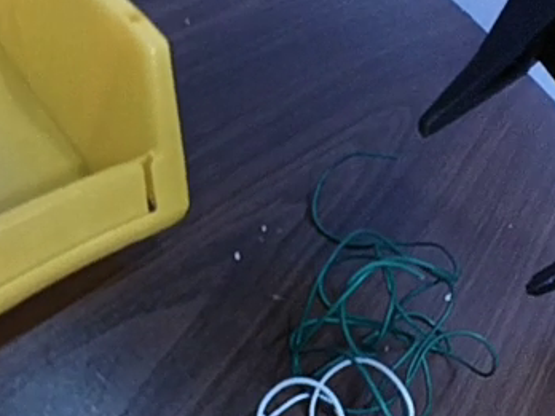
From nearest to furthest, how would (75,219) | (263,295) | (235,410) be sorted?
1. (75,219)
2. (235,410)
3. (263,295)

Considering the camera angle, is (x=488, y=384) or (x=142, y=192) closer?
(x=142, y=192)

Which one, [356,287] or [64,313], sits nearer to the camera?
[64,313]

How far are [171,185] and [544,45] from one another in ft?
0.541

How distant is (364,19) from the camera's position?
418 millimetres

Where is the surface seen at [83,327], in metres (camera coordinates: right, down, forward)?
(-0.072, 0.043, 0.187)

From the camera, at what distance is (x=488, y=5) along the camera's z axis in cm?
58.2

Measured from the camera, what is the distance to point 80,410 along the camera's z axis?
0.553 feet

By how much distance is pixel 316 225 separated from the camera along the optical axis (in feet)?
0.873

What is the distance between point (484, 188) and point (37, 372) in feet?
0.999

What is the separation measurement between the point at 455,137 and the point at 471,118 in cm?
4.2

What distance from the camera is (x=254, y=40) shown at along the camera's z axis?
0.332 m

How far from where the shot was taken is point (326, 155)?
0.980 feet

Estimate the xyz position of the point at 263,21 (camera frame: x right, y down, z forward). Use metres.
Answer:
(-0.008, -0.127, 0.351)

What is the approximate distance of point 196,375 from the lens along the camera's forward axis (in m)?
0.196

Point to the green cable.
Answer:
[385,305]

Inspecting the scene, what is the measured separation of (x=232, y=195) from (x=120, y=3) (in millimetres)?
107

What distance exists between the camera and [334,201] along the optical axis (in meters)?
0.282
